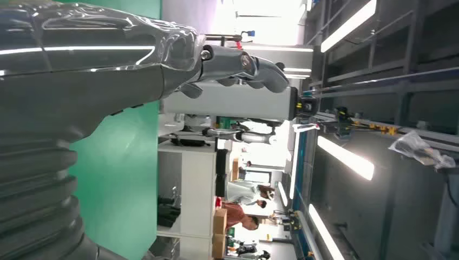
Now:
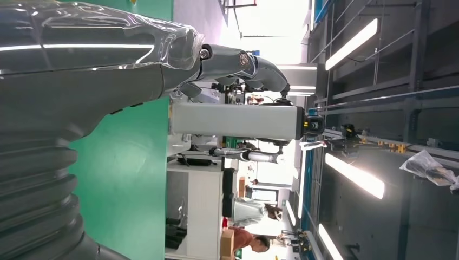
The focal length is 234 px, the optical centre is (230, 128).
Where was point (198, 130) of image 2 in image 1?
[193, 110]
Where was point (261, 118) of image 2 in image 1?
[254, 99]
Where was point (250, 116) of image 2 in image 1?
[244, 96]
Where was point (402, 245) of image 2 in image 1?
[387, 223]
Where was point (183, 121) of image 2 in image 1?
[176, 101]
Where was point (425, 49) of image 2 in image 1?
[422, 31]
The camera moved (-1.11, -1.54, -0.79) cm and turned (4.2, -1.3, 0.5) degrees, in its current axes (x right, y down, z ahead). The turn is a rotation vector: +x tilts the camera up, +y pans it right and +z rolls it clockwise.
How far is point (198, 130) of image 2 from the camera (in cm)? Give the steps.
Match in image 1: (193, 110)
Lens distortion: small
With the camera's turn undone = (193, 110) rotated by (-4.2, 1.3, -0.5) degrees = (198, 128)
Parallax in y = 128 - 130 = -2 px, too small to triangulate
Depth by eye ~ 158.2 cm
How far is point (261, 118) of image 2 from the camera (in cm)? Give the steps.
Match in image 1: (254, 99)
Lens distortion: small
With the camera's turn undone = (254, 99) rotated by (-4.2, 1.3, -0.5) degrees = (259, 116)
Parallax in x = 259 - 261 = -2 px, too small to triangulate
Depth by eye ~ 155.9 cm
